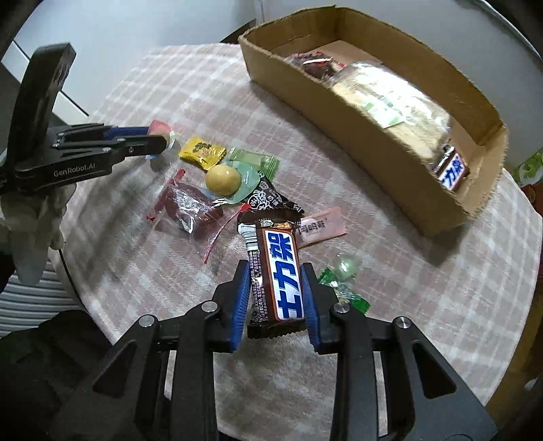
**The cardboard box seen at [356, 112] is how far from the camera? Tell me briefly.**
Estimated at 4.4 inches.

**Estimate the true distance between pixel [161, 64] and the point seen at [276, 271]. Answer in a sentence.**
It comes to 15.2 inches.

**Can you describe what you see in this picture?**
Black gripper fingers are around a dark wrapped item on a speckled surface, with other small wrapped items scattered nearby, an open cardboard box at the upper right and another robot gripper at the left.

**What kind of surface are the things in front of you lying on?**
They are on a grey, speckled tabletop.

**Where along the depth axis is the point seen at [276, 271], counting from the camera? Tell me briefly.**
Looks like 4.4 inches.

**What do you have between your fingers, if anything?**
A dark wrapped item with a blue panel

